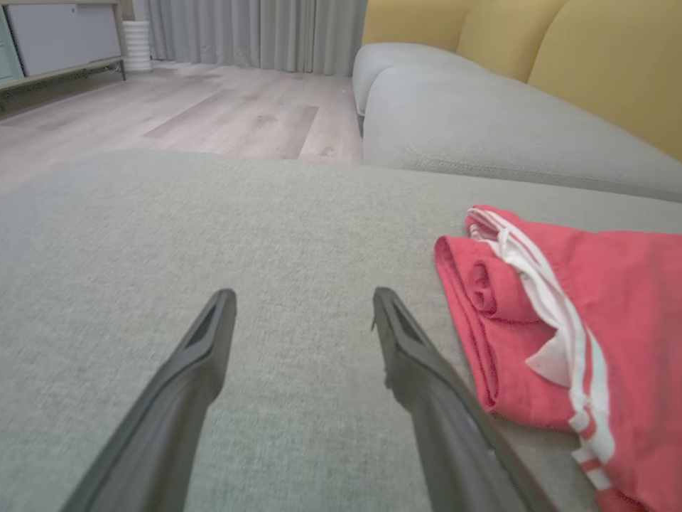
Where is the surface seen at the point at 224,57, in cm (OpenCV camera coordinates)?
(-112.8, -193.8, 333.9)

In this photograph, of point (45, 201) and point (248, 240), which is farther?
point (45, 201)

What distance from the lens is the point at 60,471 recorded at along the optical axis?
0.113 m

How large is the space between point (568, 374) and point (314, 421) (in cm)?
11.3

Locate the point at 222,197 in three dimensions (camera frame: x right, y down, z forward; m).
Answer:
(-0.101, -0.050, 0.290)

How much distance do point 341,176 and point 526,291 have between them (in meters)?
0.217

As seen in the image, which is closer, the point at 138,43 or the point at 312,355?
the point at 312,355

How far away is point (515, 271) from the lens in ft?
0.642

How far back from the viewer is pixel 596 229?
300 millimetres

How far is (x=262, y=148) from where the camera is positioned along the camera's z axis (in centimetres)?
150.4

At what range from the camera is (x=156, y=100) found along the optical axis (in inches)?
79.78

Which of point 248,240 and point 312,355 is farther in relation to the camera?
point 248,240

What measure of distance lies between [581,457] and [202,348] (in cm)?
15.6

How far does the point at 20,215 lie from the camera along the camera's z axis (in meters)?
0.251

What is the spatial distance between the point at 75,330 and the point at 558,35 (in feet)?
5.518

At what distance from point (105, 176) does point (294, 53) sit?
139.15 inches

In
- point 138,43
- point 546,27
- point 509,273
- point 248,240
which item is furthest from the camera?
point 138,43

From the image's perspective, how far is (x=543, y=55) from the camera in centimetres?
140.1

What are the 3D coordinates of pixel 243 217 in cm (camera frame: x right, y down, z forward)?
(-7.5, -2.9, 26.2)

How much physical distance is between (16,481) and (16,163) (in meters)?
1.560

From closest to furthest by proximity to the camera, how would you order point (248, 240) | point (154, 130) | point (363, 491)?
point (363, 491)
point (248, 240)
point (154, 130)

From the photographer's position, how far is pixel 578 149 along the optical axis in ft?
2.047

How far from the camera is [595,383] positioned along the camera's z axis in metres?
0.147
